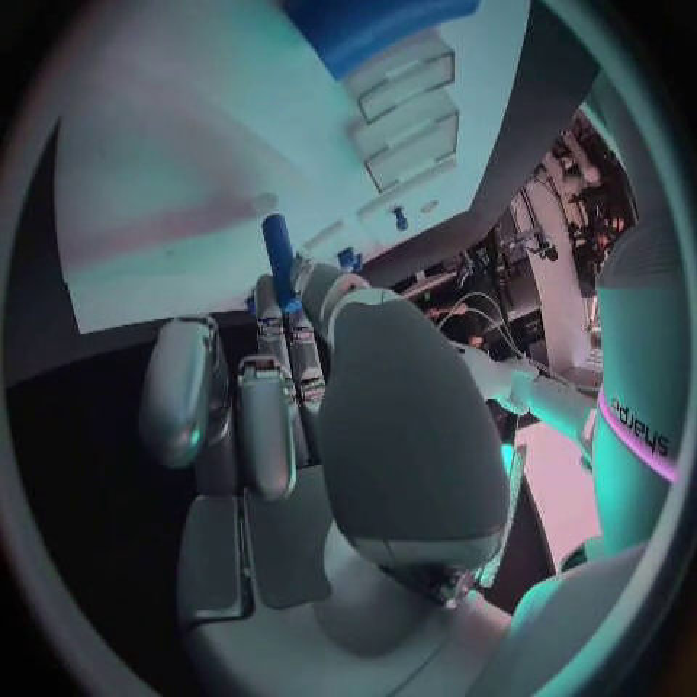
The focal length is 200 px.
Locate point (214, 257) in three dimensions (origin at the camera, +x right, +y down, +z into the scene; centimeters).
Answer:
(-11.1, -6.1, 13.9)

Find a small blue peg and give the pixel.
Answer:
(278, 241)

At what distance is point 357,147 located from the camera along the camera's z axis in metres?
0.103

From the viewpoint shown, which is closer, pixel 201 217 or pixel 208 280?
pixel 201 217

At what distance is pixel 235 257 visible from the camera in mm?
157

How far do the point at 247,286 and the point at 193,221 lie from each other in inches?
5.57

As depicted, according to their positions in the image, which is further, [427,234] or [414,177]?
[427,234]

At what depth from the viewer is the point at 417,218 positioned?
235mm

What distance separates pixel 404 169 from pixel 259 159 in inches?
3.95

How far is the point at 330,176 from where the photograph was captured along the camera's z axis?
0.124 meters

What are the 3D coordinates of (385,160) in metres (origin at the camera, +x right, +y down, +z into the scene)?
(0.027, -0.098, 0.105)

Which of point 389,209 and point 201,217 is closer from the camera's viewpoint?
point 201,217

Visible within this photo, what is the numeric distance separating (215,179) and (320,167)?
6.9 centimetres

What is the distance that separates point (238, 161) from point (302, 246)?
0.411 feet

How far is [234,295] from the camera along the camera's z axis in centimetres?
23.5

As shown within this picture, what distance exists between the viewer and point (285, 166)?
0.100 m

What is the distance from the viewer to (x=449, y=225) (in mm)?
318

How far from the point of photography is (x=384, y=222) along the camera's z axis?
8.49 inches
